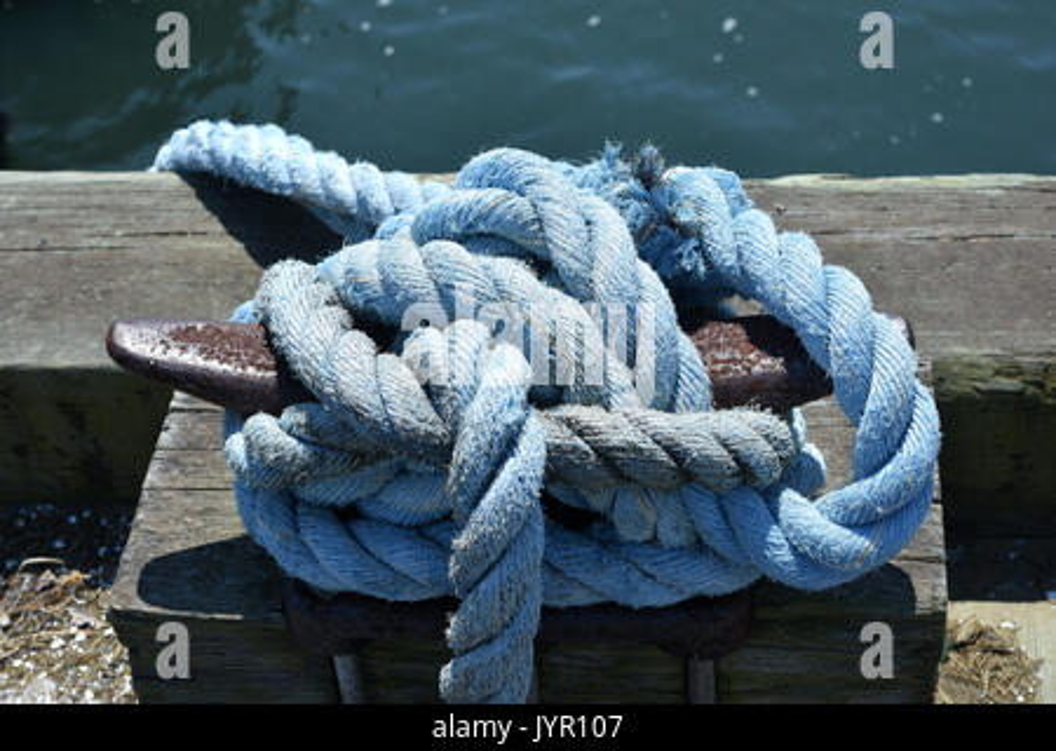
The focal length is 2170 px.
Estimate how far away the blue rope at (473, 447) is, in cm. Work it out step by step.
Edge pixels: (225, 432), (942, 432)
Physical size ≈ 25.9 cm
Size in pixels = 942 − 225 = 717 px
Depth = focal length × physical size ÷ size in pixels = 2170 × 25.9 ÷ 717 = 78.4 cm
